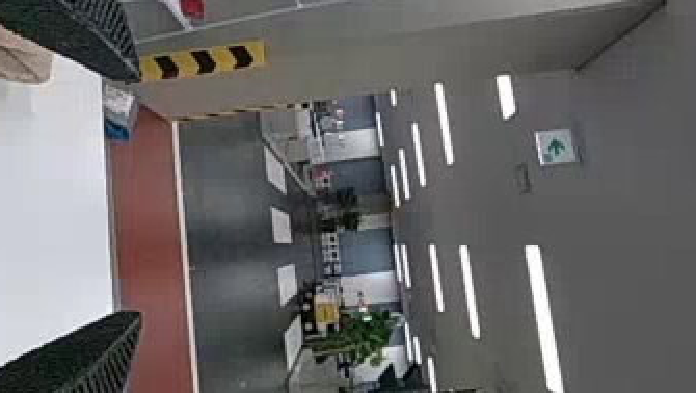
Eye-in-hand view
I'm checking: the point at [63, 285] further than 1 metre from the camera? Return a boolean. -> False
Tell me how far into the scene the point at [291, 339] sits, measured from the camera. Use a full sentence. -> The z-distance from the camera to the point at [291, 339] is 714.6 centimetres.
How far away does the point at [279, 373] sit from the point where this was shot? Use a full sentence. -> The camera sees the point at [279, 373] at a depth of 580.3 centimetres.
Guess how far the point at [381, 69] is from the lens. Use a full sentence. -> Measured from the camera, the point at [381, 69] is 255.5 centimetres away.
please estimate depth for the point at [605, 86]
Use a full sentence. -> Relative to the camera, the point at [605, 86] sits at a depth of 272.6 centimetres.
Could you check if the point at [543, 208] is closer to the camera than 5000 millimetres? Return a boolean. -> True
